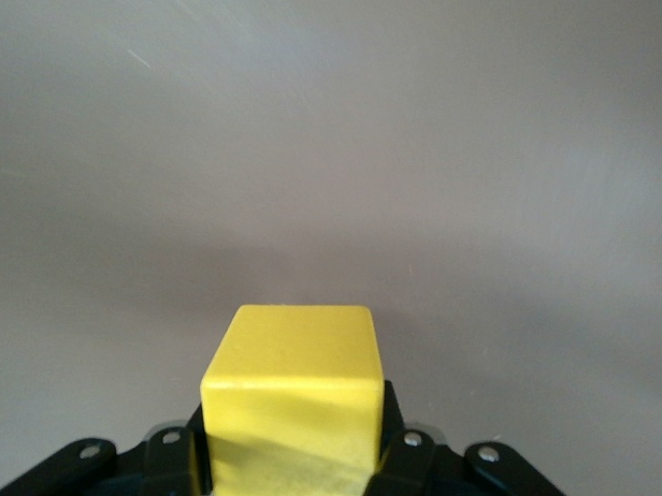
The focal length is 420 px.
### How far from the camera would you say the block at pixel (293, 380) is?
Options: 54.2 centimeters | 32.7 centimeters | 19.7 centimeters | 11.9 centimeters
11.9 centimeters

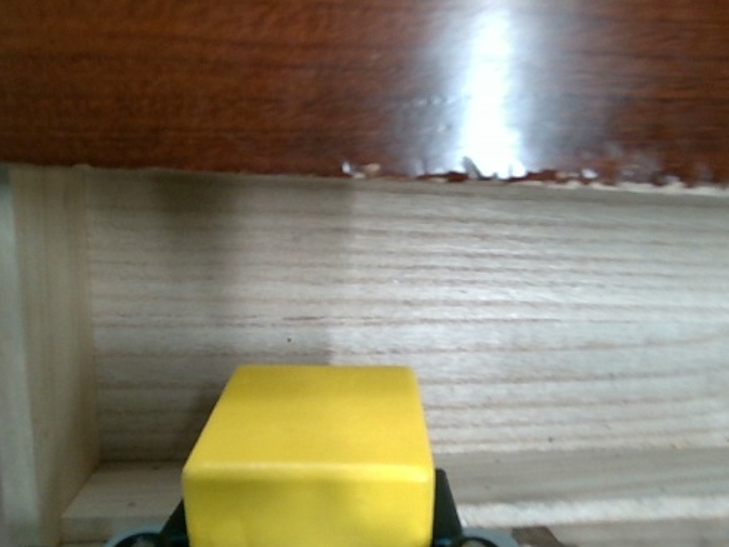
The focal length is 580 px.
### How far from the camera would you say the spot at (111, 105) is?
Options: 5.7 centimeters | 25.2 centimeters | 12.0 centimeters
12.0 centimeters

